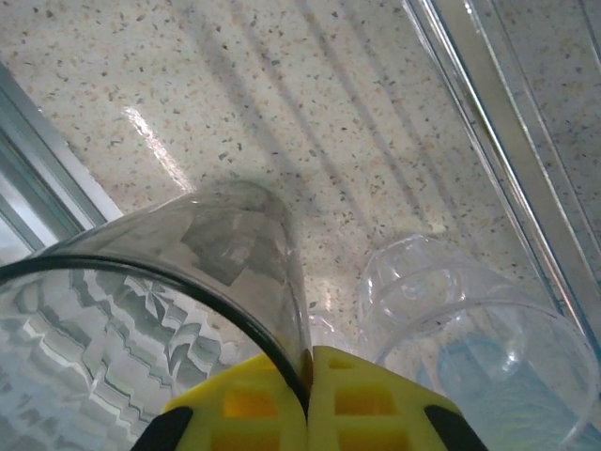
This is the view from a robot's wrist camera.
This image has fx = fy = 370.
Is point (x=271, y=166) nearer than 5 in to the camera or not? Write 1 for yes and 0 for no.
0
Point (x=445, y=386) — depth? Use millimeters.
207 mm
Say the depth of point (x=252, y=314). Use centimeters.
7.1 cm
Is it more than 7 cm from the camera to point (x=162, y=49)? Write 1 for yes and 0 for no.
1
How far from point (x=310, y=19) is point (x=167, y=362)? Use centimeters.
16.0 cm
